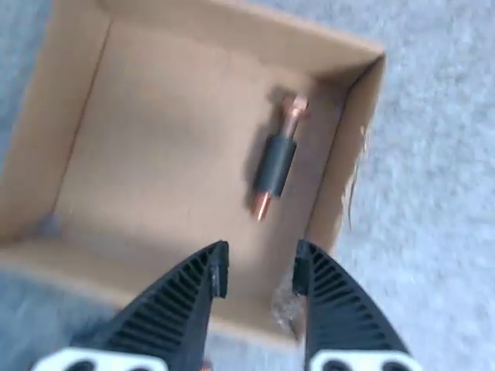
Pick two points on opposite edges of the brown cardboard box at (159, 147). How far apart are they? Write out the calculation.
Real span ≈ 15.4 cm
Endpoints: (23, 108), (344, 200)
Span in pixels = sqrt((344 - 23)^2 + (200 - 108)^2) = 334 px
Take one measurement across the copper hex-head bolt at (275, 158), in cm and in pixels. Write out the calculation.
Real span ≈ 7.6 cm
Endpoints: (257, 220), (296, 94)
Span in pixels = sqrt((296 - 257)^2 + (220 - 94)^2) = 132 px
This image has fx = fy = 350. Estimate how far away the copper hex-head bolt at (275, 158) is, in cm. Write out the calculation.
Depth = focal length * real span / span in pixels = 350 * 7.6 / 132 = 20.2 cm
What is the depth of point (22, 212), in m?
0.178
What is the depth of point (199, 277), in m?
0.107
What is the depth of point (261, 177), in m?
0.197
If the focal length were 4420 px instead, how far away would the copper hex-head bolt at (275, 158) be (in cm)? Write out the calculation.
Depth = focal length * real span / span in pixels = 4420 * 7.6 / 132 = 254.5 cm
